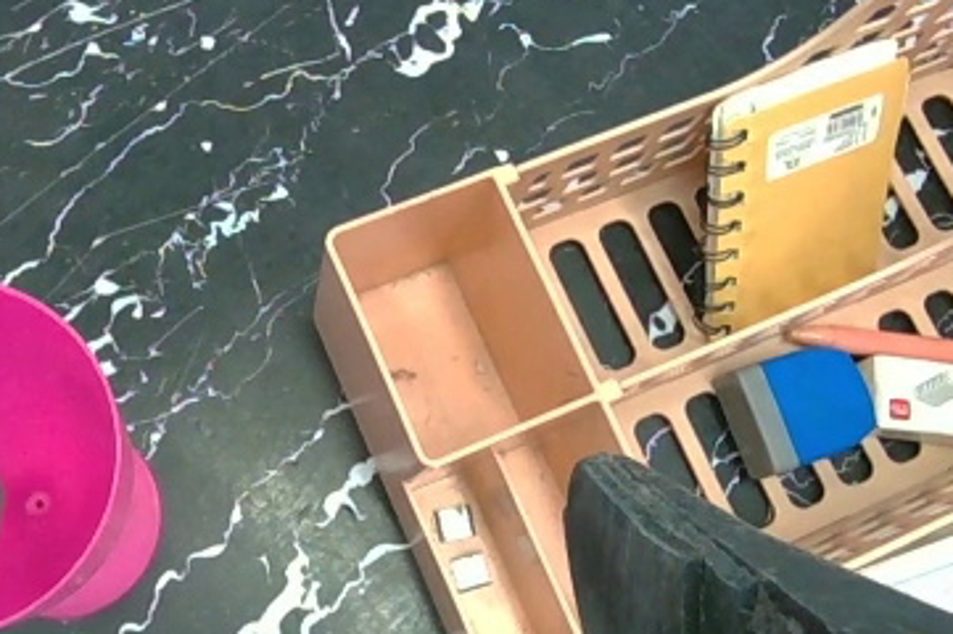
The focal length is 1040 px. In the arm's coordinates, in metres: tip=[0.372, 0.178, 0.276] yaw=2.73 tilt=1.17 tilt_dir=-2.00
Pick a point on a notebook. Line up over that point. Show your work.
Notebook: pixel (803, 146)
Where the gripper would land: (260, 590)
Error right in the image ≈ 0.196 m
Error up in the image ≈ 0.152 m
Image right, in the arm's axes = (cos(yaw), sin(yaw)) = (cos(2.73), sin(2.73)) = (-0.916, 0.400)
Image up, in the arm's axes = (-sin(yaw), cos(yaw)) = (-0.400, -0.916)
Move = error right * image right + error up * image up = 0.196 * (-0.916, 0.400) + 0.152 * (-0.400, -0.916) = (-0.240, -0.061) m
New position = tip + move = (0.372, 0.178) + (-0.240, -0.061) = (0.132, 0.117) m
Length of the move = sqrt((-0.240)^2 + (-0.061)^2) = 0.248 m
Lined up before moving (within 0.02 m)? 0.248 >= 0.02, so no
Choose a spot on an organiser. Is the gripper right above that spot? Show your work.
Organiser: pixel (510, 318)
Where the gripper would land: (260, 590)
Error right in the image ≈ 0.090 m
Error up in the image ≈ 0.094 m
Image right, in the arm's axes = (cos(yaw), sin(yaw)) = (cos(2.73), sin(2.73)) = (-0.916, 0.400)
Image up, in the arm's axes = (-sin(yaw), cos(yaw)) = (-0.400, -0.916)
Move = error right * image right + error up * image up = 0.090 * (-0.916, 0.400) + 0.094 * (-0.400, -0.916) = (-0.120, -0.050) m
New position = tip + move = (0.372, 0.178) + (-0.120, -0.050) = (0.252, 0.128) m
Length of the move = sqrt((-0.120)^2 + (-0.050)^2) = 0.130 m
Lined up (within 0.02 m)? 0.130 >= 0.02, so no
